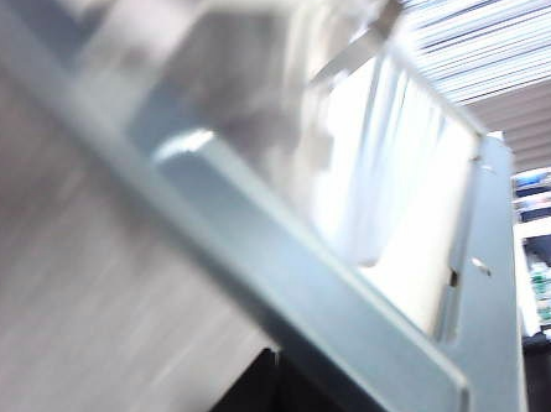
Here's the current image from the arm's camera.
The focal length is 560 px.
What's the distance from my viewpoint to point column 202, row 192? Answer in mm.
about 125 mm

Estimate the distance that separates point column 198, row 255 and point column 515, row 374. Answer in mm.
about 87 mm

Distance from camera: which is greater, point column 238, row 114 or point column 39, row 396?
point column 238, row 114

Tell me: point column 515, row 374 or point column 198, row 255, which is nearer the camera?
point column 198, row 255

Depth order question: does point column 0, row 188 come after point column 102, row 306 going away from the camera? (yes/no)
no

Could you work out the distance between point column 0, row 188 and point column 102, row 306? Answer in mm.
about 57 mm

